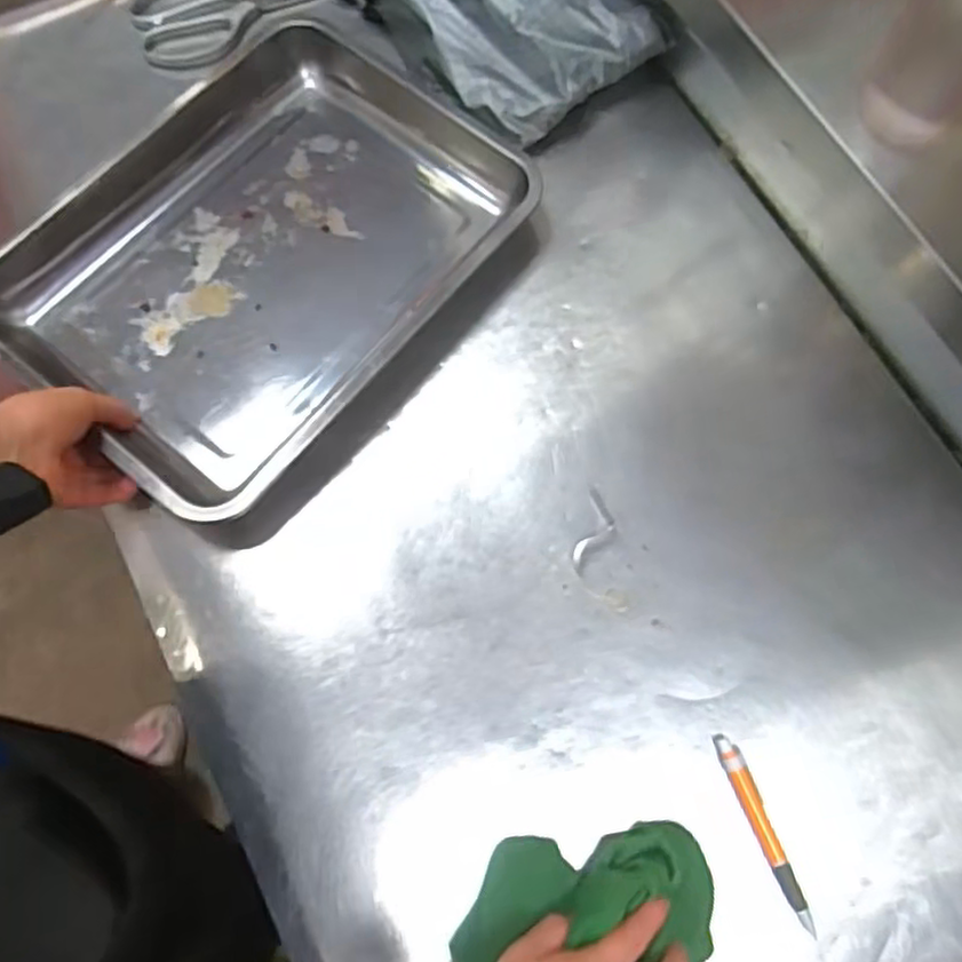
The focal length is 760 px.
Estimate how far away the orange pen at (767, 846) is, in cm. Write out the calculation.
Edges: (720, 734), (814, 937)
True size across the view ≈ 15.1 cm
Apparent size = √((814 − 720)² + (937 − 734)²) = 224 px
Distance = focal length × true size / apparent size = 760 × 15.1 / 224 = 51.2 cm
